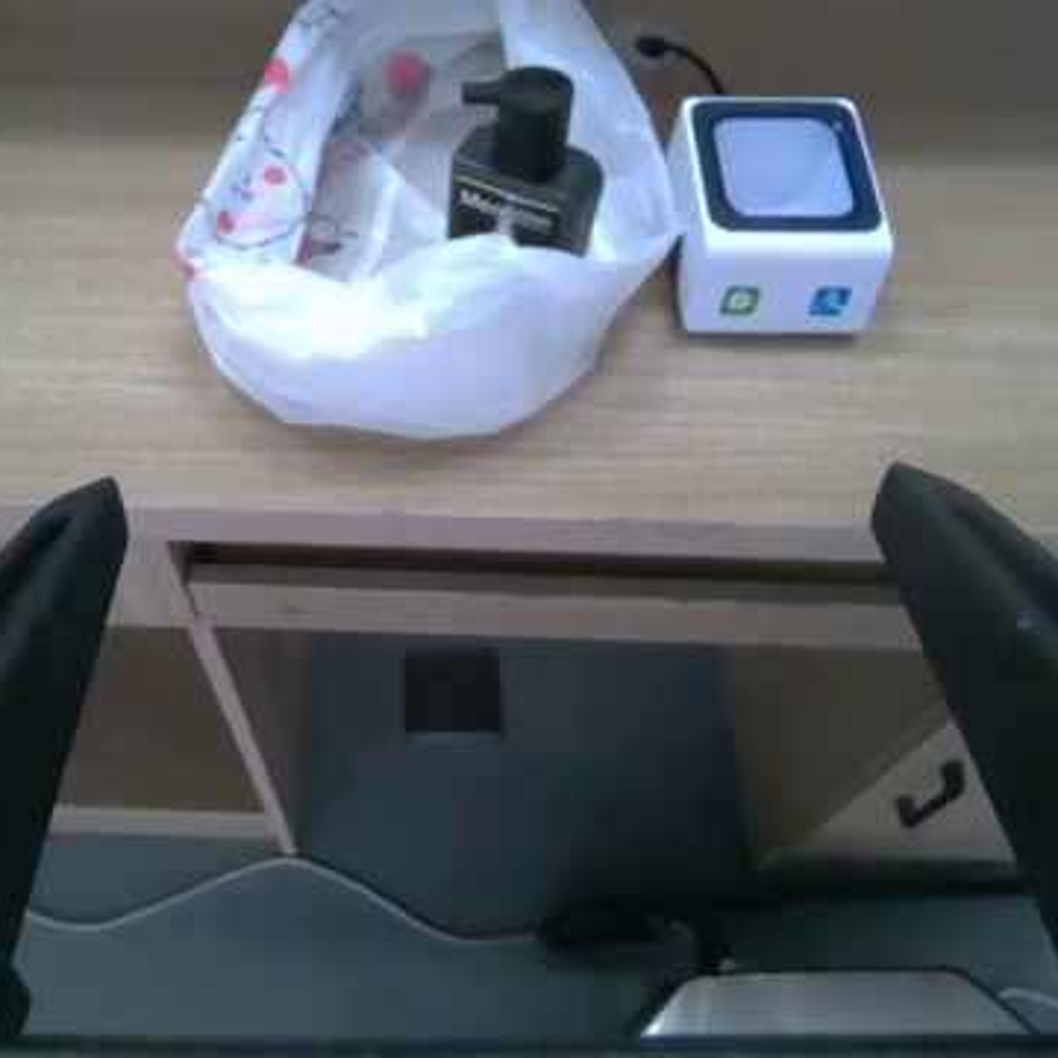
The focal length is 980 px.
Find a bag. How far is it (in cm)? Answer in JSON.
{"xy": [407, 265], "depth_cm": 41.8}
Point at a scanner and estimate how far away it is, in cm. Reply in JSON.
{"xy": [786, 216], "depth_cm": 47.3}
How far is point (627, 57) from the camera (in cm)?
65.2
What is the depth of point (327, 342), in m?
0.417
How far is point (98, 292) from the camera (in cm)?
52.0
